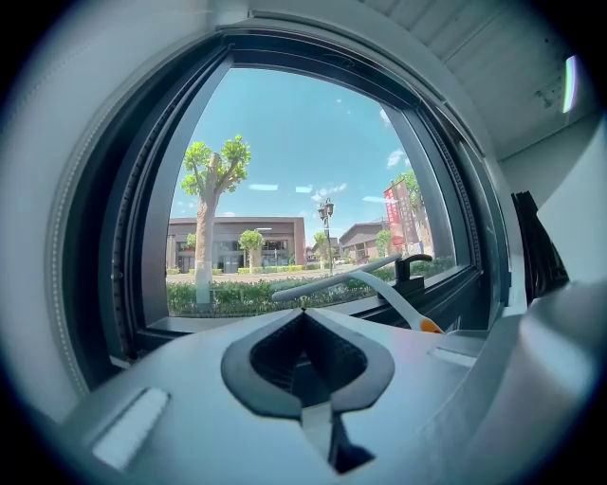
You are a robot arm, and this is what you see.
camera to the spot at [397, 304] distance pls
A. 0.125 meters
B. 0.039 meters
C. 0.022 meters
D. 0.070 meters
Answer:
A
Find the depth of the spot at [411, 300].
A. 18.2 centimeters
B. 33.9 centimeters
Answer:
A
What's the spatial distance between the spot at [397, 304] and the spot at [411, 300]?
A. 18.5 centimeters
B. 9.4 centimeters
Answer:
B
